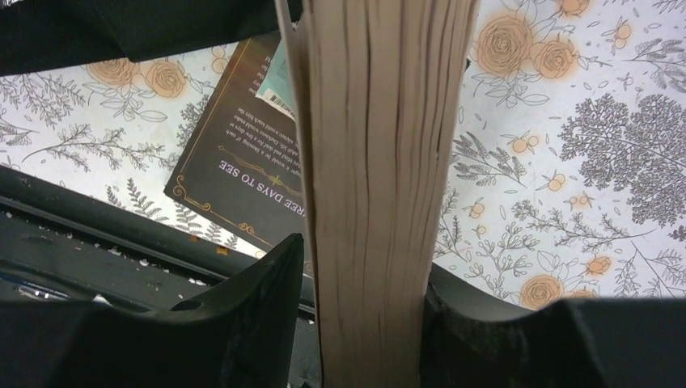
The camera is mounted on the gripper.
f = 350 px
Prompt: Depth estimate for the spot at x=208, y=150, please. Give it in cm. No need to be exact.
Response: 27cm

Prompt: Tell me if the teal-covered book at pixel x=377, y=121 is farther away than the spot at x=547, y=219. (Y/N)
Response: N

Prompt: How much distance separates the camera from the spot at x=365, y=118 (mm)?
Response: 74mm

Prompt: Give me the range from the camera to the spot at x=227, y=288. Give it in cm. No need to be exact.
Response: 9cm

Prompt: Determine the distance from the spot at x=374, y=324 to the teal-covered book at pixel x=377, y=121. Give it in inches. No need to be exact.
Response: 2in

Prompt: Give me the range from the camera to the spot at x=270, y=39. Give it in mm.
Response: 245mm

